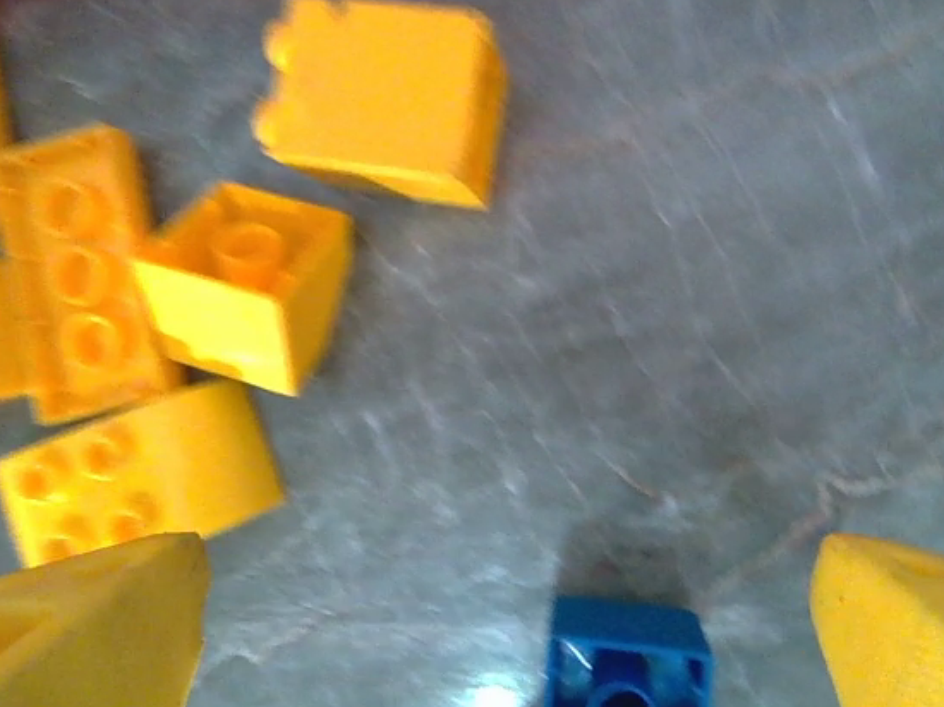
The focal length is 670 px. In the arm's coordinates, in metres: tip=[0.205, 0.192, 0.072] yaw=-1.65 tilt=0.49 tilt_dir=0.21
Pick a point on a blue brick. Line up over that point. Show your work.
Blue brick: at (627, 690)
Spot straight below the gripper: (551, 473)
Error right in the picture ≈ 0.017 m
Error up in the picture ≈ -0.038 m
Picture right, in the arm's axes = (cos(yaw), sin(yaw)) = (cos(-1.65), sin(-1.65)) = (-0.079, -0.997)
Picture up, in the arm's axes = (-sin(yaw), cos(yaw)) = (0.997, -0.079)
Move = error right × picture right + error up × picture up = 0.017 × (-0.079, -0.997) + (-0.038) × (0.997, -0.079) = (-0.039, -0.014) m
New position = tip + move = (0.205, 0.192) + (-0.039, -0.014) = (0.166, 0.178) m
Distance to move = √((-0.039)² + (-0.014)²) = 0.041 m
Already lined up (within 0.02 m)? 0.041 ≥ 0.02, so no
